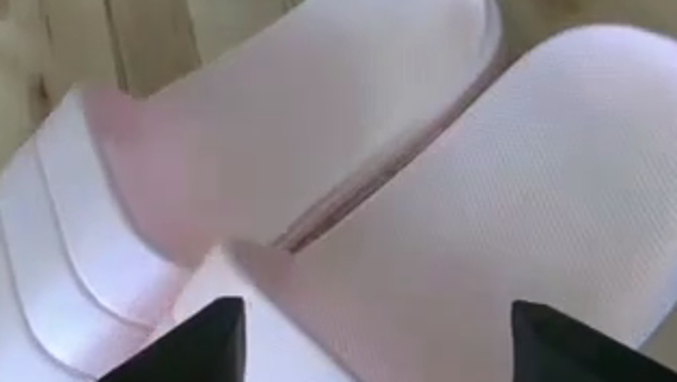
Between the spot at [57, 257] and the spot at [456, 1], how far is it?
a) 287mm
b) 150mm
b
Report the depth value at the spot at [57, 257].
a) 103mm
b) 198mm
b
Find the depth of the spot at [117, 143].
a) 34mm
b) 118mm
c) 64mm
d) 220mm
d
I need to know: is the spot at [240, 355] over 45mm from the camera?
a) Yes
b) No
a
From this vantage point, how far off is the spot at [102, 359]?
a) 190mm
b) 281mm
a
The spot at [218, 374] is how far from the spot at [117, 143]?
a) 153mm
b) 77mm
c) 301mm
a
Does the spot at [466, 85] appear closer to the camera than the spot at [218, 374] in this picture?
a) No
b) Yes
a
